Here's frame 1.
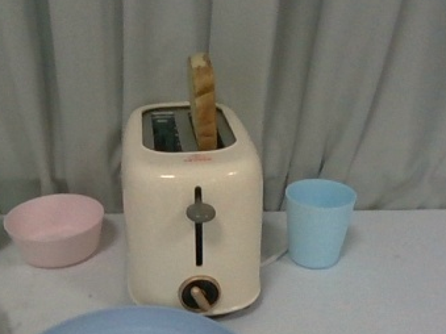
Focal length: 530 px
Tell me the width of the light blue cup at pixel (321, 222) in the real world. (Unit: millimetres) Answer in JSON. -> {"answer_mm": 66}
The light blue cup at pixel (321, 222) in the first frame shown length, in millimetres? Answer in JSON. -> {"answer_mm": 105}
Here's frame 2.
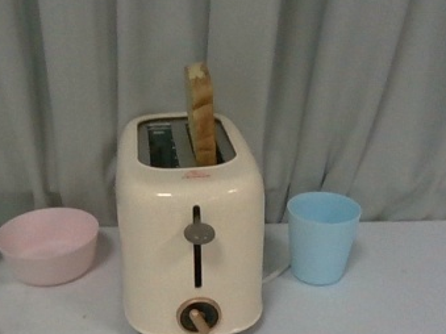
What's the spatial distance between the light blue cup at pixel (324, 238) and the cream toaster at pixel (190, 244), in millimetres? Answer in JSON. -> {"answer_mm": 177}
